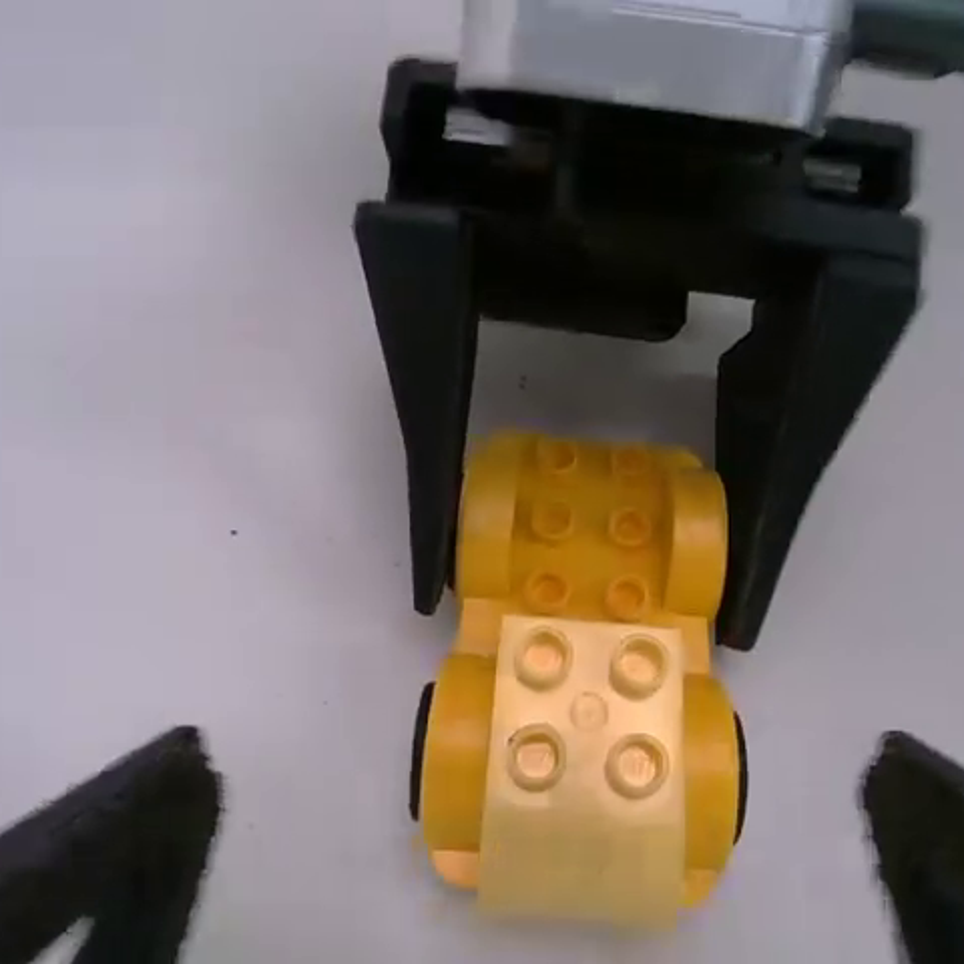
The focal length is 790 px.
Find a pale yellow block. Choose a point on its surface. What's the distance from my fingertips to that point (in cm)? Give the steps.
Where the fingertips would meet: at (537, 774), depth ~ 9.5 cm
Pale yellow block: at (585, 778), depth ~ 12.9 cm
Forward = object depth - fingertip depth = 12.9 - 9.5 = 3.4 cm
Right of the fingertips ~ 0.8 cm
Down from the fingertips ~ 1.3 cm
Total distance = sqrt(forward**2 + right**2 + down**2) = sqrt(3.4**2 + 0.8**2 + 1.3**2) = 3.7 cm
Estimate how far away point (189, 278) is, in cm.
23.3
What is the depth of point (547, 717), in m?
0.132
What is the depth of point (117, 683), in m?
0.171
